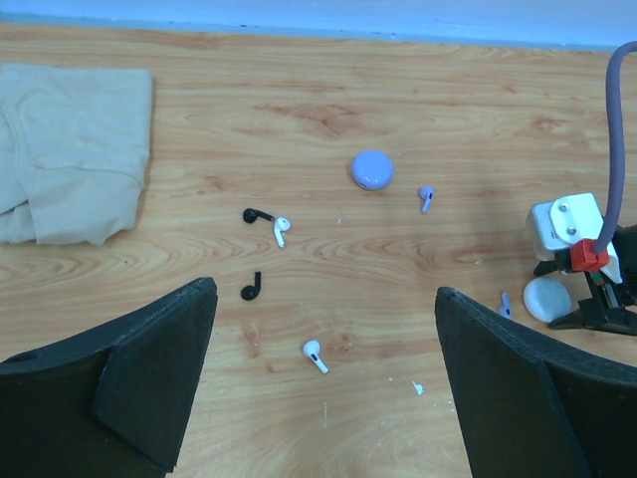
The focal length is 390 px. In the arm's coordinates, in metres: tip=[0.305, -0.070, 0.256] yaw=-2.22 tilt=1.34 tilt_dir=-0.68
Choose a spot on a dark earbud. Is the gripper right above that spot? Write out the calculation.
Dark earbud: pixel (251, 291)
Where the gripper would land: (292, 377)
Gap right in the image: about -0.045 m
Gap up in the image: about 0.079 m
Image right, in the arm's axes = (cos(yaw), sin(yaw)) = (cos(-2.22), sin(-2.22)) = (-0.605, -0.797)
Image up, in the arm's axes = (-sin(yaw), cos(yaw)) = (0.797, -0.605)
Move = gap right * image right + gap up * image up = -0.045 * (-0.605, -0.797) + 0.079 * (0.797, -0.605) = (0.090, -0.012) m
Target = tip + move = (0.305, -0.070) + (0.090, -0.012) = (0.395, -0.082) m
Distance to move = sqrt(0.090^2 + (-0.012)^2) = 0.091 m
Lined up (within 0.02 m)? 0.091 >= 0.02, so no
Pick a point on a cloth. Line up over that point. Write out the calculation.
Cloth: pixel (74, 124)
Where the gripper would land: (292, 377)
Gap right in the image: about -0.251 m
Gap up in the image: about 0.245 m
Image right, in the arm's axes = (cos(yaw), sin(yaw)) = (cos(-2.22), sin(-2.22)) = (-0.605, -0.797)
Image up, in the arm's axes = (-sin(yaw), cos(yaw)) = (0.797, -0.605)
Move = gap right * image right + gap up * image up = -0.251 * (-0.605, -0.797) + 0.245 * (0.797, -0.605) = (0.347, 0.052) m
Target = tip + move = (0.305, -0.070) + (0.347, 0.052) = (0.652, -0.018) m
Distance to move = sqrt(0.347^2 + 0.052^2) = 0.351 m
Lined up to begin with (within 0.02 m)? 0.351 >= 0.02, so no
